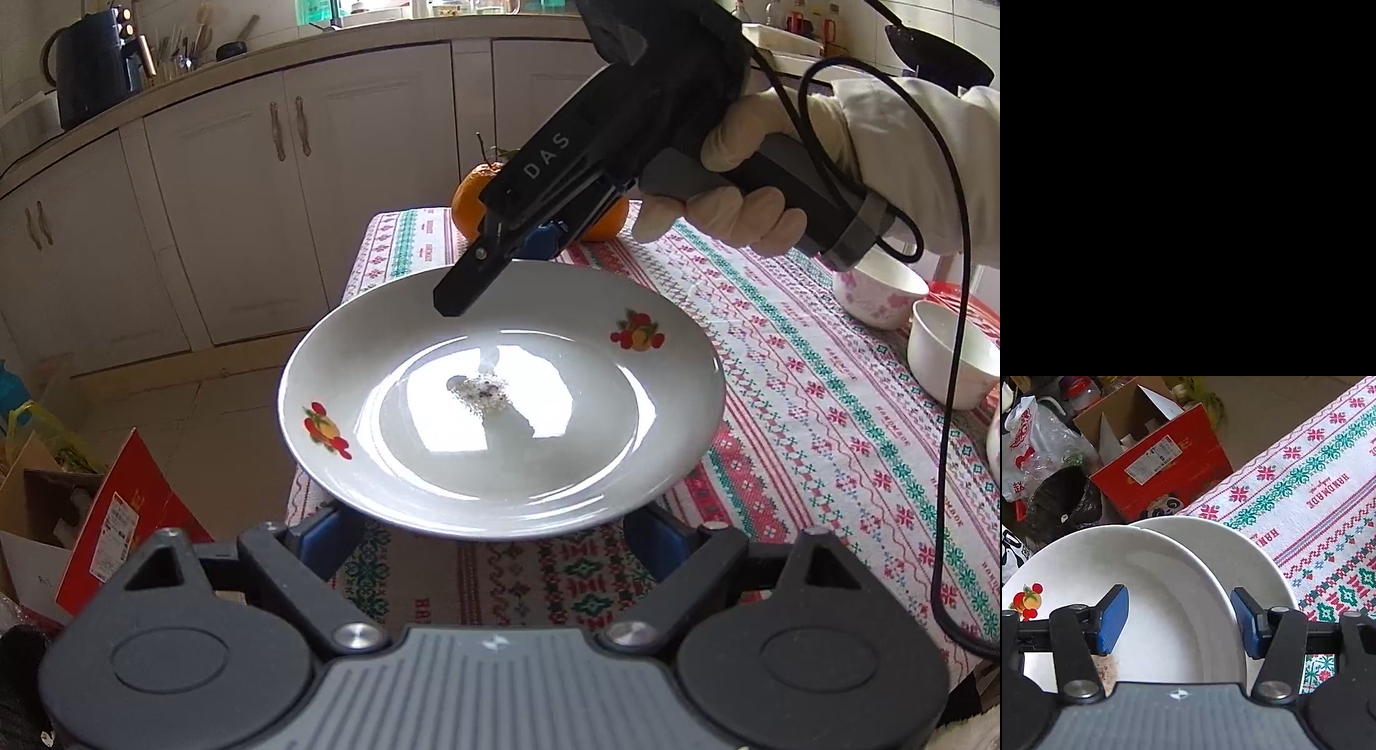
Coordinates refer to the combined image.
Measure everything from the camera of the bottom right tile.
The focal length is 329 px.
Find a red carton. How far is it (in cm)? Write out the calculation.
Pixel: (1164, 467)
Endpoints: (1095, 484), (1205, 412)
Apparent span = √((1205 − 1095)² + (484 − 412)²) = 131 px
Physical span ≈ 29.7 cm
Depth = focal length × physical span / apparent span = 329 × 29.7 / 131 = 74.6 cm
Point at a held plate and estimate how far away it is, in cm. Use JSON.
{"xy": [1155, 591], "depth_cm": 15.9}
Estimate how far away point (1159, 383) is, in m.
0.94
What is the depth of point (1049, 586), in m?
0.18
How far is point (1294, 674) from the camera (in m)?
0.06
